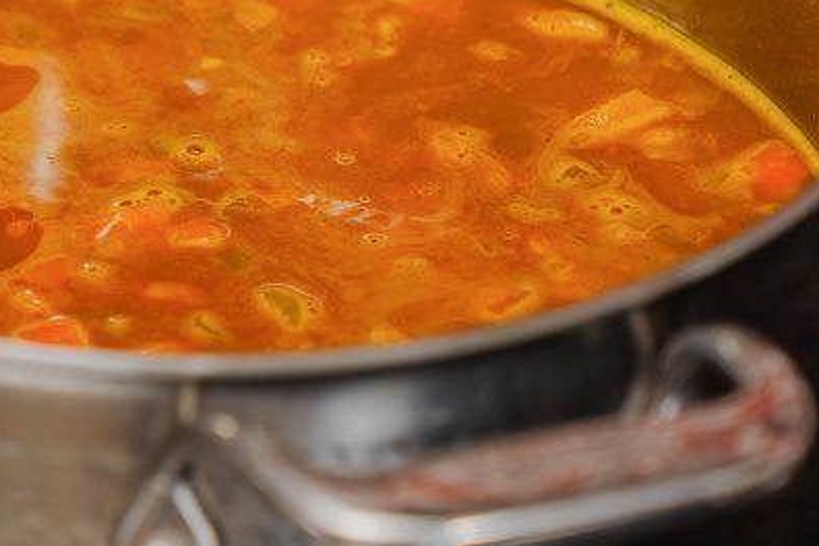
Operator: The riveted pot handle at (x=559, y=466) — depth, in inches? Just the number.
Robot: 21.7
